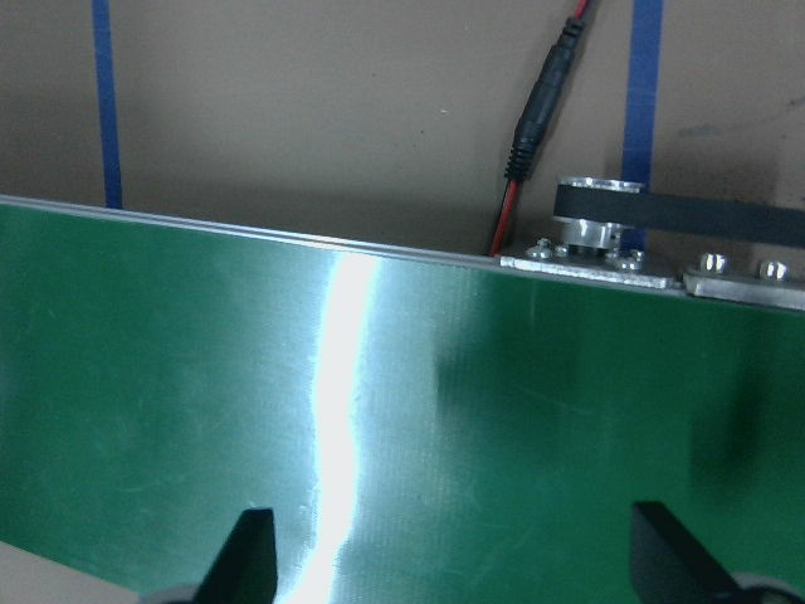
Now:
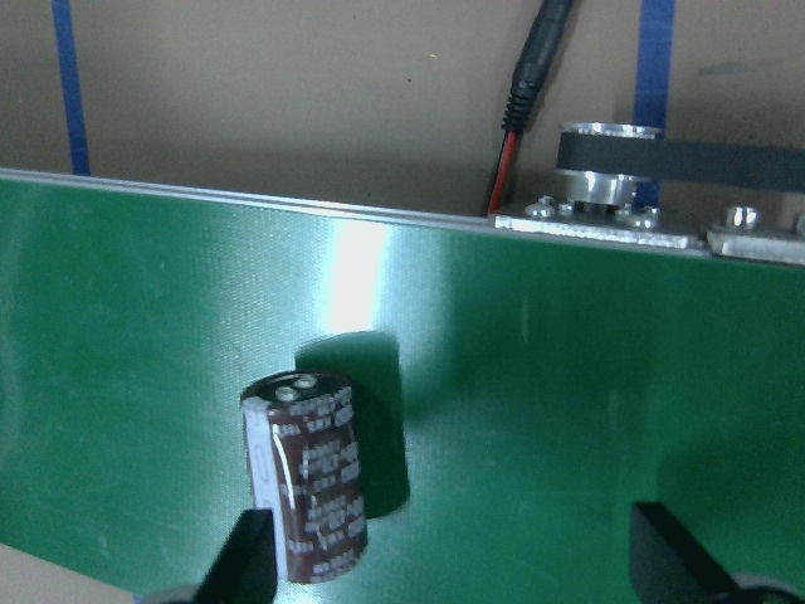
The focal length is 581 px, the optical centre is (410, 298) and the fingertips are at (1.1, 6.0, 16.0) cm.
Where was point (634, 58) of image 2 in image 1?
[622, 119]
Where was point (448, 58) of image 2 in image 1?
[457, 114]
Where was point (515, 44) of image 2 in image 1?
[517, 104]
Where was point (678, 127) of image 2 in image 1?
[661, 181]
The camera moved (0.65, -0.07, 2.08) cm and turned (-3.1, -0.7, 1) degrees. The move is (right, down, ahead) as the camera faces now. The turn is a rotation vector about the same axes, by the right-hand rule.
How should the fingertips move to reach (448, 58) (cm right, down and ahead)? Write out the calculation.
In image 1: (457, 114)
Lens distortion: small
Corrected for the turn = (457, 114) rotated by (3.1, 0.7, -1) degrees = (462, 78)
Parallax in y = 78 - 58 = 20 px
Pixels from centre = 78 - 298 = -220 px
Depth = (focal length * move down - pixels from centre * move ahead) / parallax = (581 * (-0.07) - (-220) * 2.08) / 20 = (-40.67 - (-457.6)) / 20 = 416.93 / 20 = 20.8 cm
Right of the camera = (x - centre x) * depth / focal length = (448 - 410) * 20.8 / 581 = 1.4 cm
Down from the camera = (y - centre y) * depth / focal length = (58 - 298) * 20.8 / 581 = -8.6 cm
From the fingertips = (right, down, depth) - fingertips = (1.4, -8.6, 20.8) - (1.1, 6.0, 16.0) = (0.3, -14.6, 4.8) cm
Between the fingers? no
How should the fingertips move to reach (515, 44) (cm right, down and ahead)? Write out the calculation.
In image 1: (517, 104)
Lens distortion: small
Corrected for the turn = (517, 104) rotated by (3.1, 0.7, -1) degrees = (523, 66)
Parallax in y = 66 - 44 = 22 px
Pixels from centre = 66 - 298 = -232 px
Depth = (focal length * move down - pixels from centre * move ahead) / parallax = (581 * (-0.07) - (-232) * 2.08) / 22 = (-40.67 - (-482.56)) / 22 = 441.89 / 22 = 20.1 cm
Right of the camera = (x - centre x) * depth / focal length = (515 - 410) * 20.1 / 581 = 3.6 cm
Down from the camera = (y - centre y) * depth / focal length = (44 - 298) * 20.1 / 581 = -8.8 cm
From the fingertips = (right, down, depth) - fingertips = (3.6, -8.8, 20.1) - (1.1, 6.0, 16.0) = (2.5, -14.8, 4.1) cm
Between the fingers? no
